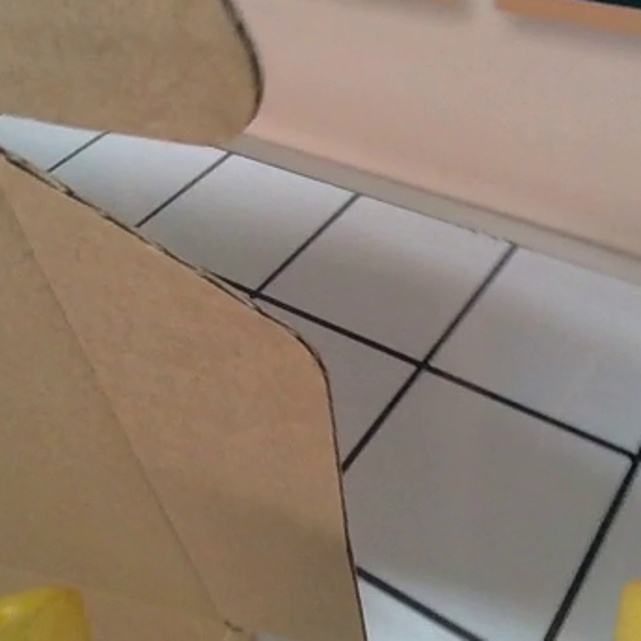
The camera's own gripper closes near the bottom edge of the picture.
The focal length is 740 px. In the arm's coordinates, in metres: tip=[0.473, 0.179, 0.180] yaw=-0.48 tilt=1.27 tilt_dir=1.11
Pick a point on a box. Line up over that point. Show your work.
Box: pixel (0, 397)
Going straight down, the gripper lands: below the image
Error right in the image: about -0.067 m
Error up in the image: about 0.052 m
Image right, in the arm's axes = (cos(yaw), sin(yaw)) = (cos(-0.48), sin(-0.48)) = (0.887, -0.462)
Image up, in the arm's axes = (-sin(yaw), cos(yaw)) = (0.462, 0.887)
Move = error right * image right + error up * image up = -0.067 * (0.887, -0.462) + 0.052 * (0.462, 0.887) = (-0.035, 0.077) m
New position = tip + move = (0.473, 0.179) + (-0.035, 0.077) = (0.438, 0.256) m
Distance to move = sqrt((-0.035)^2 + 0.077^2) = 0.085 m
Lined up already (within 0.02 m)? 0.085 >= 0.02, so no
